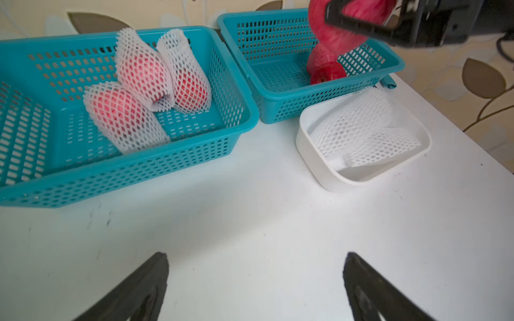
Q1. L/R offset to the teal basket at pixel (61, 164) from the tips? Spell it out.
A1. thirty-two centimetres left

Q2. Project the fingertip-to-teal basket at pixel (61, 164) vector onto the approach axis: how long is it? Spell it out.
A2. nineteen centimetres

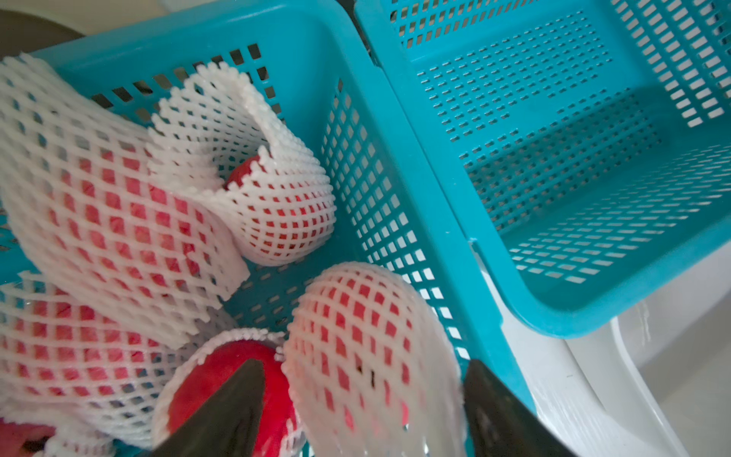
Q3. L/R offset to the basket at pixel (564, 102) from the tips? Spell it out.
A3. twenty-two centimetres right

Q4. Project the fingertip-to-basket at pixel (564, 102) vector onto the approach axis: how long is it? Spell it out.
A4. twenty-four centimetres

